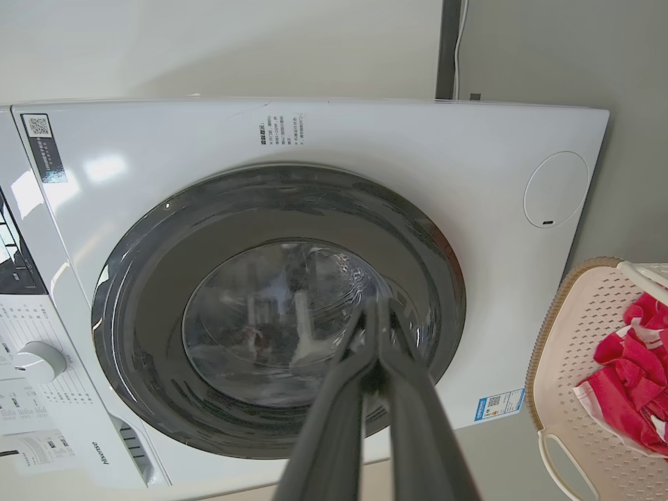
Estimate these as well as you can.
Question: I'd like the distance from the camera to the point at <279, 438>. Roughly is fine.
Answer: The point at <279, 438> sits about 0.53 metres away.

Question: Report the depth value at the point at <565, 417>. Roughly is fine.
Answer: It's 0.44 metres away.

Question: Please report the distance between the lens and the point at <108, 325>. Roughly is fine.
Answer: About 0.38 metres from the camera.

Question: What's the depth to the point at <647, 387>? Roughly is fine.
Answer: 0.36 metres.

